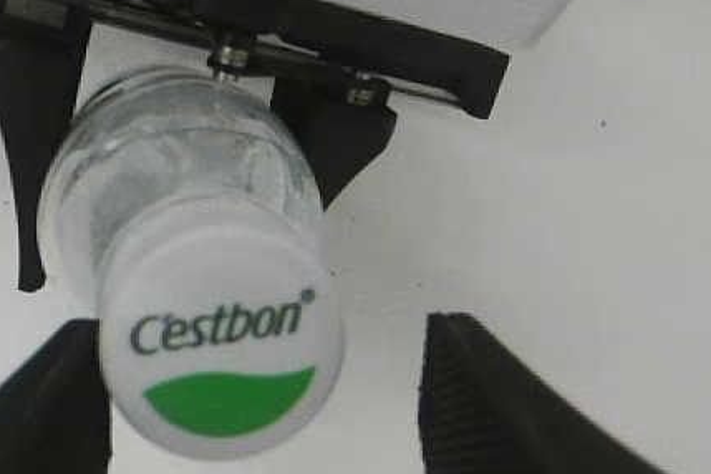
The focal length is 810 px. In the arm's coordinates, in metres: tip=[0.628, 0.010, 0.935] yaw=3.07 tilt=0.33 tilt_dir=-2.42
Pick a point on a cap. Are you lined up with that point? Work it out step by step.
Cap: pixel (222, 357)
Where the gripper would land: (271, 378)
Gap right in the picture ≈ -0.011 m
Gap up in the picture ≈ 0.011 m
Picture right, in the arm's axes = (cos(yaw), sin(yaw)) = (cos(3.07), sin(3.07)) = (-0.997, 0.072)
Picture up, in the arm's axes = (-sin(yaw), cos(yaw)) = (-0.072, -0.997)
Move = gap right × picture right + gap up × picture up = -0.011 × (-0.997, 0.072) + 0.011 × (-0.072, -0.997) = (0.010, -0.012) m
Target = tip + move = (0.628, 0.010) + (0.010, -0.012) = (0.638, -0.002) m
Distance to move = √(0.010² + (-0.012)²) = 0.016 m
Lined up (within 0.02 m)? 0.016 < 0.02, so yes
